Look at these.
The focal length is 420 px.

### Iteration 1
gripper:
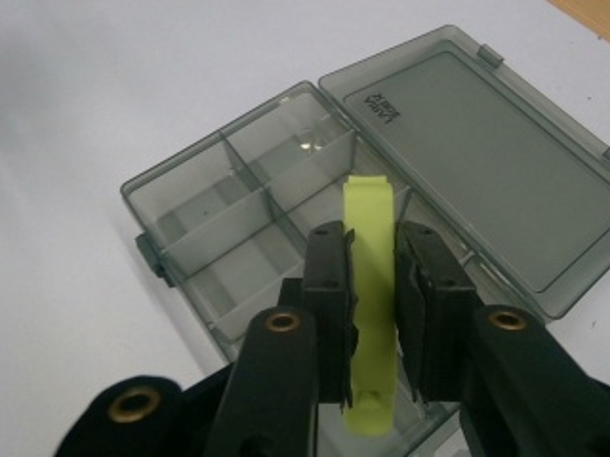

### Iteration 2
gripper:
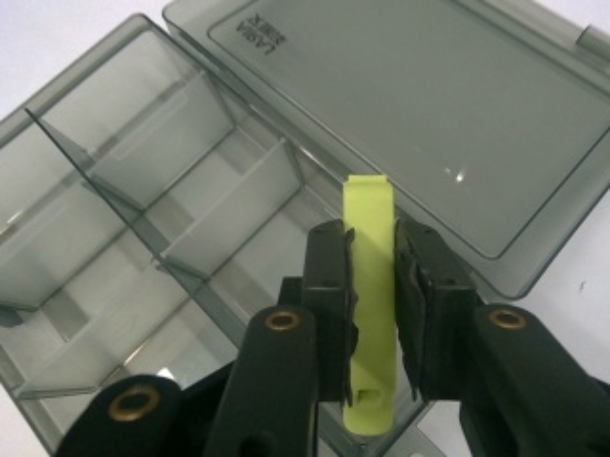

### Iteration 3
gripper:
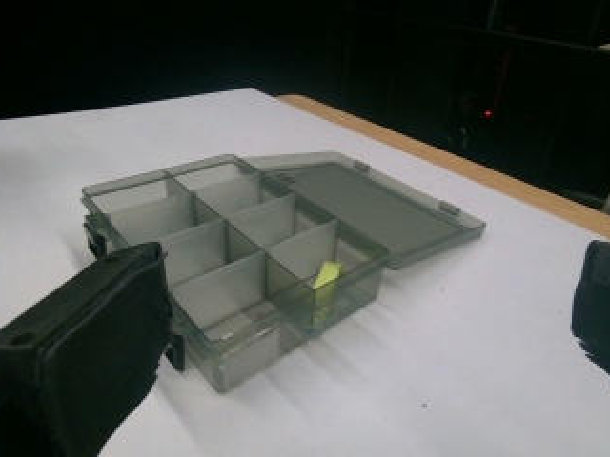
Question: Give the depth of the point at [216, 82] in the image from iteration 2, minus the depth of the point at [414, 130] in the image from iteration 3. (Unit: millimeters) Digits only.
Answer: -1443

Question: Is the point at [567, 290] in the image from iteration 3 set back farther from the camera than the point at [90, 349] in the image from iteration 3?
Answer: Yes

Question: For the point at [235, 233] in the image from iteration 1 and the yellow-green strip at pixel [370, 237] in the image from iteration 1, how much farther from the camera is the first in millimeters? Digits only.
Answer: 153

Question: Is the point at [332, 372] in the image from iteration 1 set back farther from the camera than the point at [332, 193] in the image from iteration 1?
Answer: No

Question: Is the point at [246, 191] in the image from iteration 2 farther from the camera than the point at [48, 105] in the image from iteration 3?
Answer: No

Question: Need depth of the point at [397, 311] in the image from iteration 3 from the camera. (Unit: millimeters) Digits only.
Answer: 279

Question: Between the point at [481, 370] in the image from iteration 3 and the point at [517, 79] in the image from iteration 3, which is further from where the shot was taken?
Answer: point at [517, 79] in the image from iteration 3

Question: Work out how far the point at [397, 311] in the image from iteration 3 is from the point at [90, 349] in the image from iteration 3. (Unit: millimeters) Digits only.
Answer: 237

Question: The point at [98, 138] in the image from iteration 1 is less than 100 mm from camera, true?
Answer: No

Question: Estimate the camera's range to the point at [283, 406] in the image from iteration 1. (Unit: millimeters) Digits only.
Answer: 47

